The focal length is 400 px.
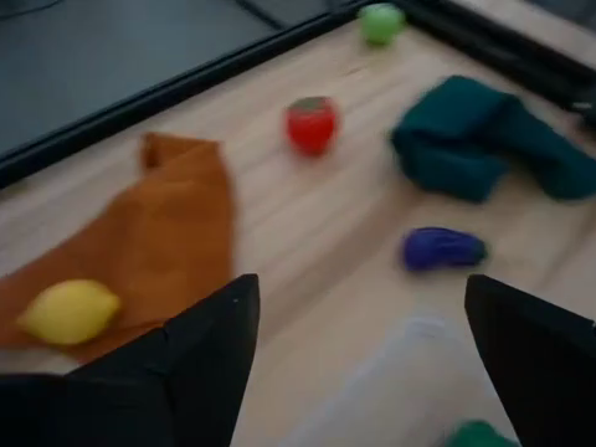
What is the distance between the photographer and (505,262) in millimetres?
332

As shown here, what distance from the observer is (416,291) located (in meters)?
0.320

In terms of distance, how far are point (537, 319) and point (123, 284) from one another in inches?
11.49

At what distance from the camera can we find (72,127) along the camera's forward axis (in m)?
0.413

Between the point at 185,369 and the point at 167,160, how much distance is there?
31.5 cm

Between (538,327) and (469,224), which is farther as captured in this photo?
(469,224)

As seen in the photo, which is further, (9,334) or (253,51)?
(253,51)

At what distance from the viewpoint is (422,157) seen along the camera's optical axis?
0.357 meters

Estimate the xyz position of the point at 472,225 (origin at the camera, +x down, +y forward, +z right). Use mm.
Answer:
(2, 356, 159)

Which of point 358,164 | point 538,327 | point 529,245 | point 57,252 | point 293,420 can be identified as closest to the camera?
point 538,327

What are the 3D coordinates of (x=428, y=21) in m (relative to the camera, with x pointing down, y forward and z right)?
(-0.275, 0.534, 0.179)

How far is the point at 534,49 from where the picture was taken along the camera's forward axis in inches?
19.04

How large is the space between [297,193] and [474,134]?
0.582 feet

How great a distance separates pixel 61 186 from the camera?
39.1 cm

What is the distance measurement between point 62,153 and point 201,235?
197mm

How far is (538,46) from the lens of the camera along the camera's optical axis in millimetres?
486

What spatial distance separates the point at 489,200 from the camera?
371 millimetres
